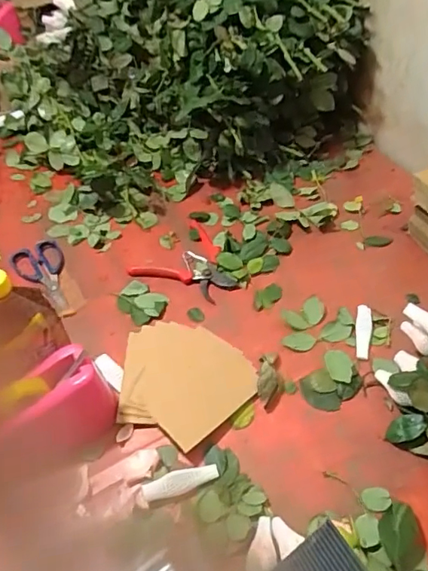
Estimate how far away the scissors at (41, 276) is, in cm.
81.4
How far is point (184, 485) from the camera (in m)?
0.588
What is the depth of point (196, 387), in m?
0.666
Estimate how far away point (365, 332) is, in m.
0.729
